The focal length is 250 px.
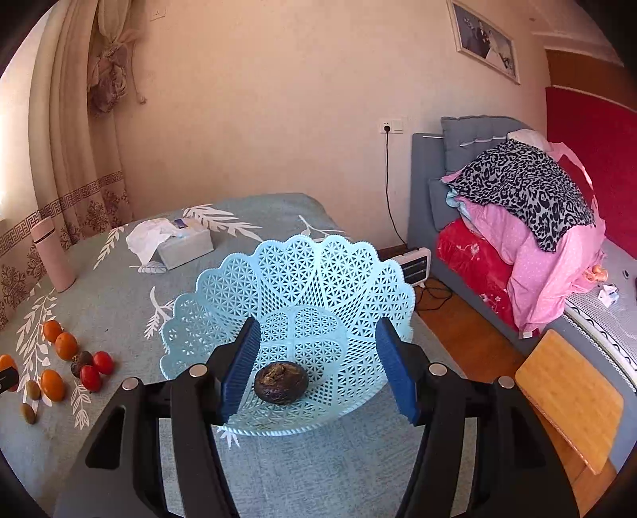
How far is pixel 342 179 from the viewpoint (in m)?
1.372

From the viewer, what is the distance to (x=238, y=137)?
3.577 feet

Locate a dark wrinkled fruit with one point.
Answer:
(281,383)

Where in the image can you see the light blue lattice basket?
[223,291]

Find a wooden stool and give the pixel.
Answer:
(569, 399)

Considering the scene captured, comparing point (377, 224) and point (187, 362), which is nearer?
point (187, 362)

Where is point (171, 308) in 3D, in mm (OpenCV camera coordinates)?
(-189, 61, 279)

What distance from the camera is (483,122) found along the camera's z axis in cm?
119.2

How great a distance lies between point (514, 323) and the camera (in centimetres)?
85.6

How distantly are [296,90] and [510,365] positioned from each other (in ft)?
5.774

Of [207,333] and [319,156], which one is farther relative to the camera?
[319,156]

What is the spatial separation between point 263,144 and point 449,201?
109.5cm

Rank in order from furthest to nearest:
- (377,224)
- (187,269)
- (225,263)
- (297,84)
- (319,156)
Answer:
(377,224)
(319,156)
(297,84)
(187,269)
(225,263)

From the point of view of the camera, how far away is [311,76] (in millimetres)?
1032

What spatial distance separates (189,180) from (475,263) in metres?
1.564

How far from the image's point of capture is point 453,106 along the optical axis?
1.316m

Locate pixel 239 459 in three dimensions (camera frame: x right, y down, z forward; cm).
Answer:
(-5.6, 14.5, 13.1)

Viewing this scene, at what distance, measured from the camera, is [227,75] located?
2.979 feet

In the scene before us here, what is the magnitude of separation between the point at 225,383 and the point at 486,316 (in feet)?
4.677

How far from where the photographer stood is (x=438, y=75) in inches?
46.25
